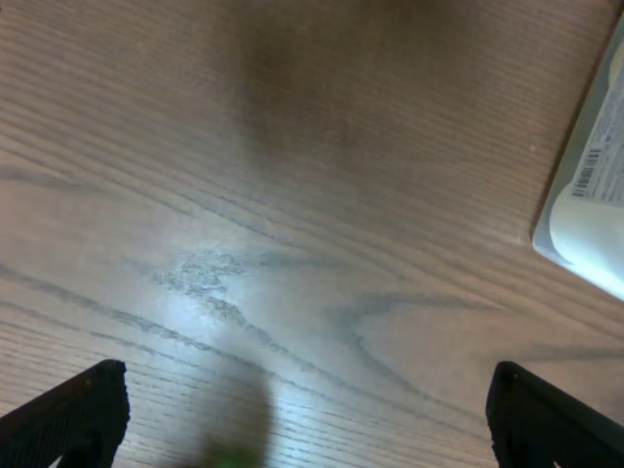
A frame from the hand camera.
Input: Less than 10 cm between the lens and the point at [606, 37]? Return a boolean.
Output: false
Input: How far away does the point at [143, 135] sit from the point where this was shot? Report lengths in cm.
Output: 23.0 cm
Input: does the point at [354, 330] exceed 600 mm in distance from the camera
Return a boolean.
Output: false
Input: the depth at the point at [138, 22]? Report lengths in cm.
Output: 21.8 cm
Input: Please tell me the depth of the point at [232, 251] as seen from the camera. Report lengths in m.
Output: 0.247 m
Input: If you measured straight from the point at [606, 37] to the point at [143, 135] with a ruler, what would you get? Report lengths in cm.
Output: 26.6 cm
